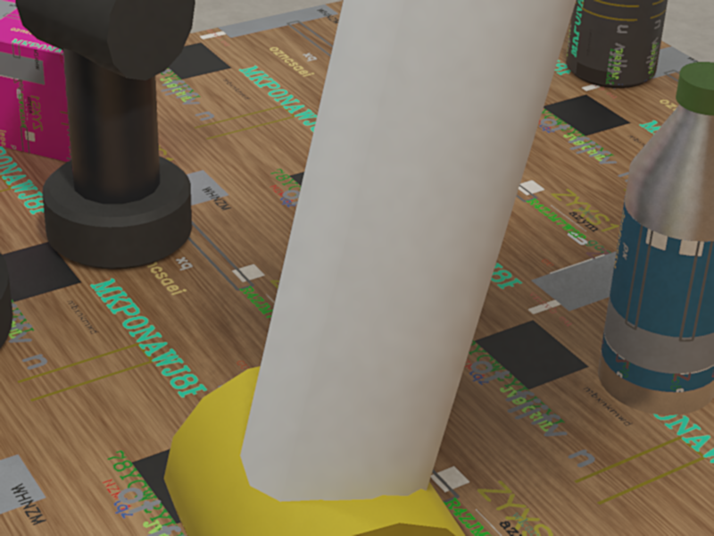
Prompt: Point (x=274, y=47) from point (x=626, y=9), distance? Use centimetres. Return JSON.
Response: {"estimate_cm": 26}

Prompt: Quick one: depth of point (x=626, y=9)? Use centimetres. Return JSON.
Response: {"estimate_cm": 104}

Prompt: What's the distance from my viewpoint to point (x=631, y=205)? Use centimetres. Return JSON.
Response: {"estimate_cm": 72}

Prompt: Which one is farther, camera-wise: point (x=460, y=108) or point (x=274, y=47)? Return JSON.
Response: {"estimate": "point (x=274, y=47)"}

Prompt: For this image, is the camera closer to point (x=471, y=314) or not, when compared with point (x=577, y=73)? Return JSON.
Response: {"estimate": true}

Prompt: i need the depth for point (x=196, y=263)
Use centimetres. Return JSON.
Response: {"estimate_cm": 87}

